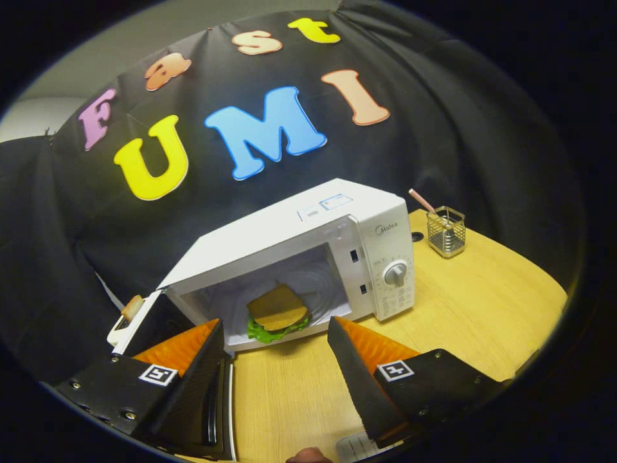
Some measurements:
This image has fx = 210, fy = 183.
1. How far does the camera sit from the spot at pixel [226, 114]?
Roughly 58.7 centimetres.
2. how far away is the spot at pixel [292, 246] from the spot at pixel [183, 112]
About 74.1 centimetres.
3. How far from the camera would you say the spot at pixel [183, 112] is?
Maybe 56.0 centimetres.
